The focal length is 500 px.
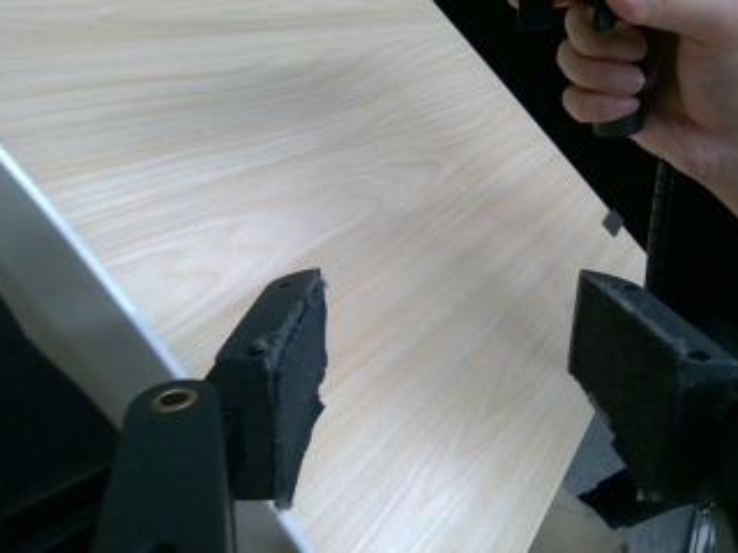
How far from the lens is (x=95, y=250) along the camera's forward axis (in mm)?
255

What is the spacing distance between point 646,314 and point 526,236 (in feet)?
1.28

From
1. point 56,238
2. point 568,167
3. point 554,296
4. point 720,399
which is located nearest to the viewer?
point 720,399

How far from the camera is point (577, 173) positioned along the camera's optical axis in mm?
565

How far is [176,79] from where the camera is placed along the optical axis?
0.34 metres

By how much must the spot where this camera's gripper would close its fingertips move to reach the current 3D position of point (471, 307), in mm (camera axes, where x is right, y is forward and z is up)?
(58, 254, -16)

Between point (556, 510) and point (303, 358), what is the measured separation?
432 mm

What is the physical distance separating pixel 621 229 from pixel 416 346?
35.8cm

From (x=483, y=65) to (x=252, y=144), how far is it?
0.36 metres

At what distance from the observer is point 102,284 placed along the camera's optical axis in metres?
0.15

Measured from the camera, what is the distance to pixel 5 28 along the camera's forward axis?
0.957ft

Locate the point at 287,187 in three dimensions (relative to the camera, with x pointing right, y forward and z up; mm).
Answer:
(-53, 336, 59)

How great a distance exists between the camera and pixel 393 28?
51.2cm

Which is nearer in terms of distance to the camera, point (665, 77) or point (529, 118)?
point (665, 77)

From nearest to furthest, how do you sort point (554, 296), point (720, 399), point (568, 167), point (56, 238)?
1. point (720, 399)
2. point (56, 238)
3. point (554, 296)
4. point (568, 167)

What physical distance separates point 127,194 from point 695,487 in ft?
0.93

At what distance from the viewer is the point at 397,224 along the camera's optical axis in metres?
0.37

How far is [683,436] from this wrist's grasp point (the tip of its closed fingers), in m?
0.06

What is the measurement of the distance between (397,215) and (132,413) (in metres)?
0.32

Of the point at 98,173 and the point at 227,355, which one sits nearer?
the point at 227,355

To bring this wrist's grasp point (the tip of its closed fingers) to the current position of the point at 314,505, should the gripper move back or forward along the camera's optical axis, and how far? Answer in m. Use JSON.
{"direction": "forward", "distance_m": 0.132}

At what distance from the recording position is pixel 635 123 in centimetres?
26.9

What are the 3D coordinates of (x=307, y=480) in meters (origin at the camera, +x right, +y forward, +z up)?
(-0.030, 0.249, -0.101)

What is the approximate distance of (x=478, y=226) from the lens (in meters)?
0.42

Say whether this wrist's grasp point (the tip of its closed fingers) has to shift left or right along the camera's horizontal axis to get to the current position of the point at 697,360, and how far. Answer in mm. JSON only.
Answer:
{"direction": "right", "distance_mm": 27}

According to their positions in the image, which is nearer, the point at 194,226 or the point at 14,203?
the point at 14,203

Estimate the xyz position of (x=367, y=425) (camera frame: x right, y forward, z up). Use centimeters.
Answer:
(0.0, 27.9, -8.3)
